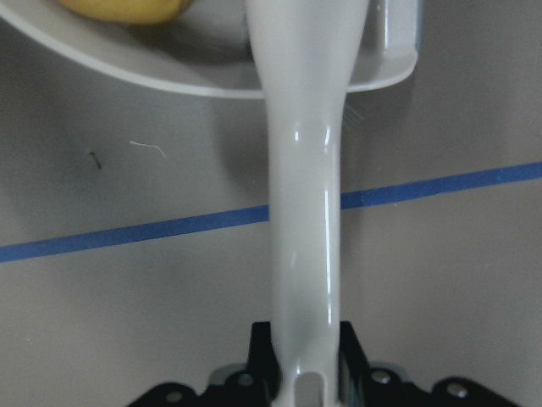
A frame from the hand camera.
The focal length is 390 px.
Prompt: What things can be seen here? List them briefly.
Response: white handle, black gripper, white dish, yellow object, blue line

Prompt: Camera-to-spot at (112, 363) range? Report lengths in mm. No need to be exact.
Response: 254

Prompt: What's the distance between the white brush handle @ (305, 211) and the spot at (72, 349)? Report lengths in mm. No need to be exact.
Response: 205

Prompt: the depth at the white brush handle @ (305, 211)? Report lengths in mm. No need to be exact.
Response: 125

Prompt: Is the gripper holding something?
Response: Yes, it is holding a white handle.

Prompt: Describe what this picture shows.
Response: A black gripper holds a glossy white handle over a grey surface with a blue line across it, with part of a white dish holding something yellow at the top.

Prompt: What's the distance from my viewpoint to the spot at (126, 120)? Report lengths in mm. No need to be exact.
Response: 191

